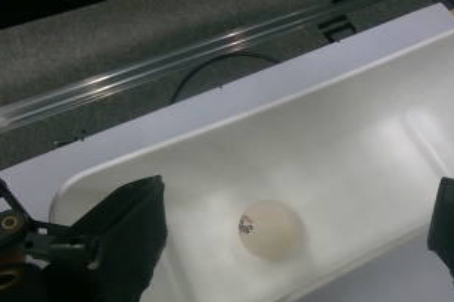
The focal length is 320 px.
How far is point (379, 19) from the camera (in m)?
1.210
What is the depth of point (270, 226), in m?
0.245
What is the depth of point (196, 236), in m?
0.244
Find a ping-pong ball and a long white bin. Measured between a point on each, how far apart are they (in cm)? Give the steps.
Ping-pong ball: pixel (270, 227), depth ~ 24.4 cm
Long white bin: pixel (366, 148), depth ~ 26.9 cm
Offset across the image ~ 10.2 cm
Depth offset = 26.9 - 24.4 = 2.5 cm
Total distance = sqrt(offset across the image**2 + depth offset**2) = sqrt(10.2**2 + 2.5**2) = 10.5 cm
